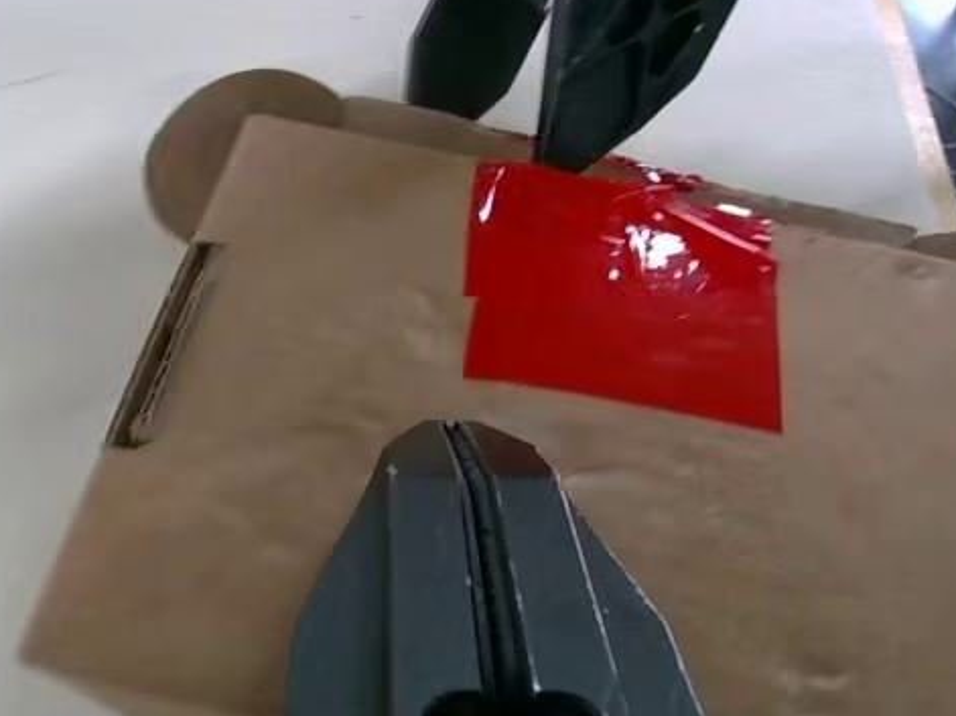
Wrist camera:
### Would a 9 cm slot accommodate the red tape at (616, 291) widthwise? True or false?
true

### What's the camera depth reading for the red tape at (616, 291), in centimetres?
I'd say 11.9 cm.

